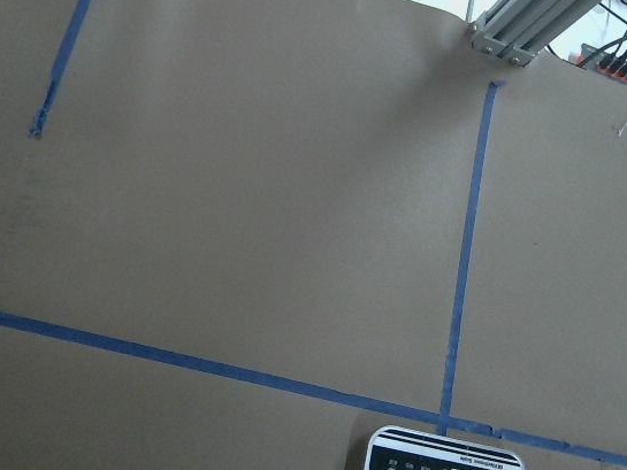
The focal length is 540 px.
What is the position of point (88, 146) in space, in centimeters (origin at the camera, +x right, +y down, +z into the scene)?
(-18.9, -7.4, 44.9)

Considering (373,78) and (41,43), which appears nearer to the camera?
(41,43)

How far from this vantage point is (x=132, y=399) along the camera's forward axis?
1.377 feet

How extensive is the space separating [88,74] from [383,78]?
0.897 feet

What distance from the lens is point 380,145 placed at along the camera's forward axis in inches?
20.34

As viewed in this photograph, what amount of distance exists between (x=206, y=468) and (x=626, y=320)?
0.435m

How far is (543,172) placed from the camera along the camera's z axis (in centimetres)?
55.6

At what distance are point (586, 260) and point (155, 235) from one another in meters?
0.424

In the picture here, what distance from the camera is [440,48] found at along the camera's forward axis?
0.554 meters

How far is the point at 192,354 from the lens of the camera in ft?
1.435

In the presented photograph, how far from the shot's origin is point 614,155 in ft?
1.916

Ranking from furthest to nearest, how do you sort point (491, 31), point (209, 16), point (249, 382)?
point (491, 31) > point (209, 16) > point (249, 382)

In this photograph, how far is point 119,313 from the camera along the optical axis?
16.91 inches

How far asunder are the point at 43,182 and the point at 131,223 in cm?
7.7

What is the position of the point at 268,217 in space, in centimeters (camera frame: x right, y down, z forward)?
(-4.0, -1.5, 47.5)

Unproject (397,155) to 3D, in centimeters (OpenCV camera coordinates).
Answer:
(8.1, -7.7, 51.9)

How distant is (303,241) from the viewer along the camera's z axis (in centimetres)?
47.9

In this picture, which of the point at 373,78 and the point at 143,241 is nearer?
the point at 143,241

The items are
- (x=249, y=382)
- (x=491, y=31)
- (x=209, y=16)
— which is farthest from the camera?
(x=491, y=31)

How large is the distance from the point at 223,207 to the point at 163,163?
6.3cm

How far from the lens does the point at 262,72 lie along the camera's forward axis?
50.1 centimetres

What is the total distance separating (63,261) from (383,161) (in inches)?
11.62
